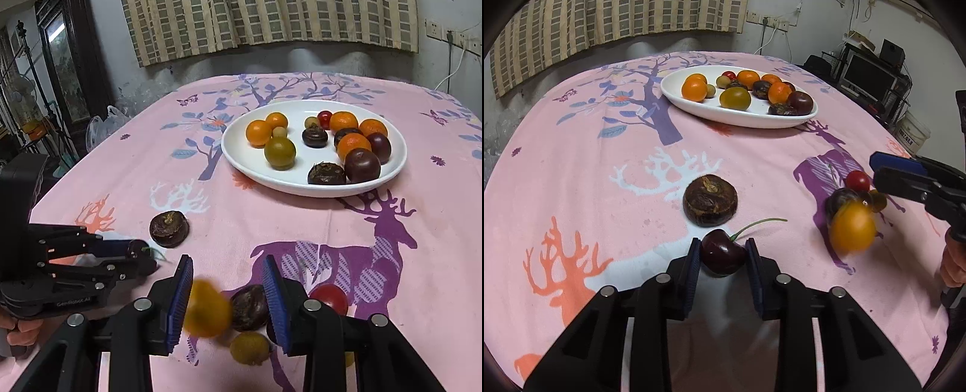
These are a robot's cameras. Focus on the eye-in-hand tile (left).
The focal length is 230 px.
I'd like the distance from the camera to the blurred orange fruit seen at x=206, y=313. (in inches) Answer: 5 in
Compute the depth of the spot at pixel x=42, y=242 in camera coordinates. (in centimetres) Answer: 15 cm
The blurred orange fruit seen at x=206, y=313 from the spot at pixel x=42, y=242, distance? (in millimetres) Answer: 162 mm
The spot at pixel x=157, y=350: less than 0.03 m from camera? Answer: no
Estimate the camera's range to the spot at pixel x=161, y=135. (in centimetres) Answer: 43 cm
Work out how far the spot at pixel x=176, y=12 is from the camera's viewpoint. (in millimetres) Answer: 874 mm
